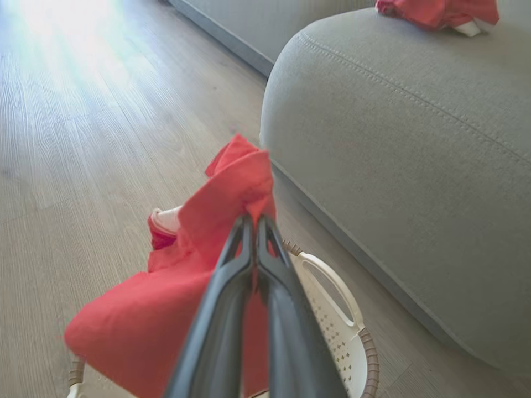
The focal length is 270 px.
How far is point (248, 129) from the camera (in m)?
0.785
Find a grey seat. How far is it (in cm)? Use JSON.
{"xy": [436, 166], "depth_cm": 29.6}
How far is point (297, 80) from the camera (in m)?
0.413
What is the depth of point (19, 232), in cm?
52.9
